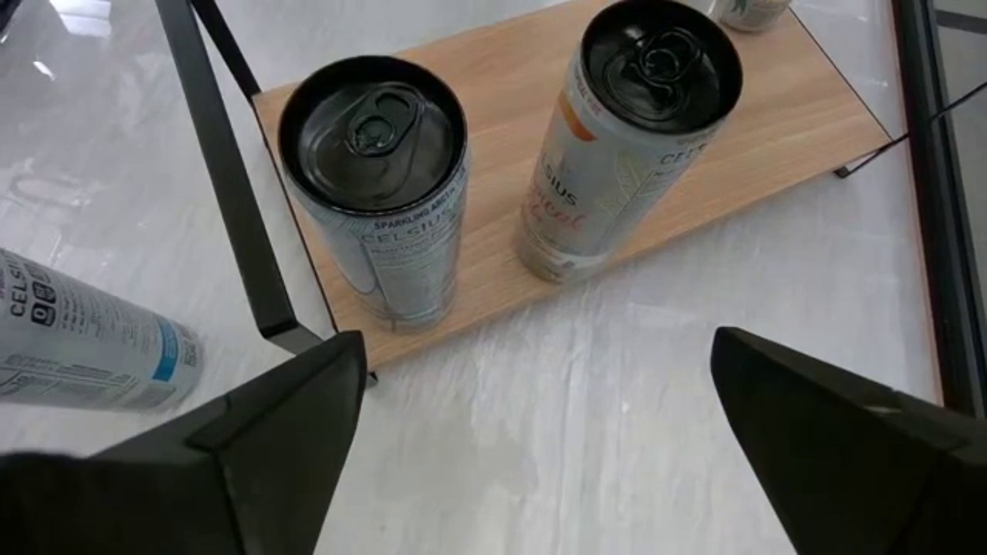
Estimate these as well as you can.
Along the gripper's forward direction, how far do the fingertips have left to the can @ (650,94) (metres)? Digits only. 0.077
What planar nudge makes the fingers point straight at the can @ (650,94) (metres)? Digits only. Positive means left and up. -0.040, 0.055
